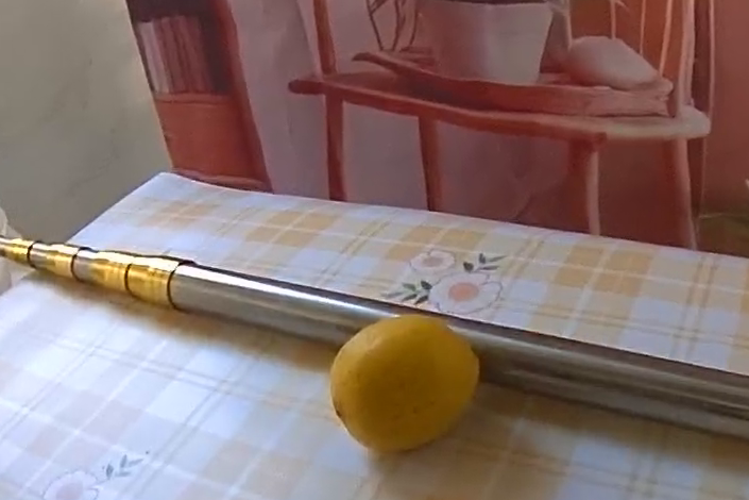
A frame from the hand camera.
Q: Before I pick it up, is the lemon at pixel (404, 380) wider than 100 mm? Return a boolean.
A: False
Q: what is distance of the lemon at pixel (404, 380) to the camera
I need it in millimeters. Tell me briefly.
A: Somewhere near 318 mm.
